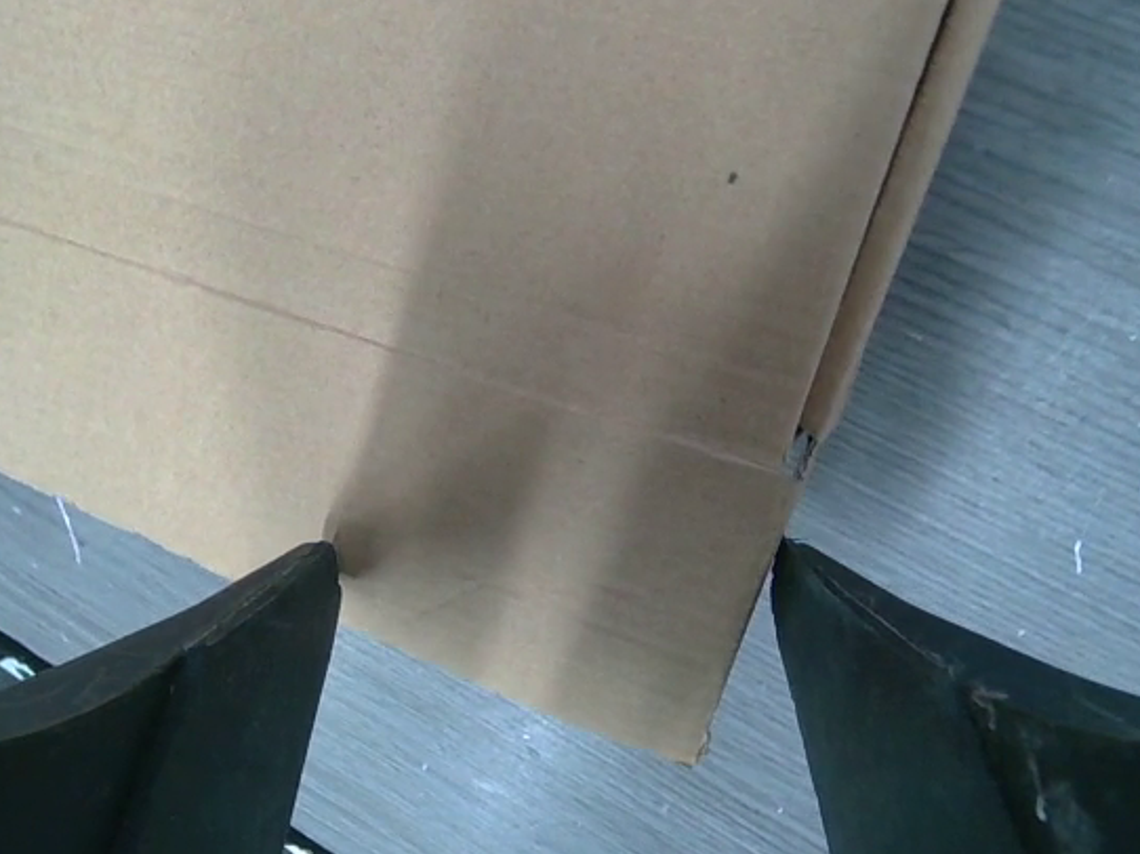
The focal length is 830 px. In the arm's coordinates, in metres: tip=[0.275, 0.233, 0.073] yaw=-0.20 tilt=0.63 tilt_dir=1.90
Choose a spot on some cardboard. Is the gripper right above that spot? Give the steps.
Cardboard: at (465, 261)
Going straight down, the gripper lands at: (546, 554)
Gap right in the picture ≈ -0.006 m
Gap up in the picture ≈ 0.053 m
Picture right, in the arm's axes = (cos(yaw), sin(yaw)) = (cos(-0.20), sin(-0.20)) = (0.980, -0.199)
Picture up, in the arm's axes = (-sin(yaw), cos(yaw)) = (0.199, 0.980)
Move = gap right × picture right + gap up × picture up = -0.006 × (0.980, -0.199) + 0.053 × (0.199, 0.980) = (0.005, 0.053) m
Goal = tip + move = (0.275, 0.233) + (0.005, 0.053) = (0.280, 0.286) m
Distance to move = √(0.005² + 0.053²) = 0.053 m
Lined up (within 0.02 m)? 0.053 ≥ 0.02, so no
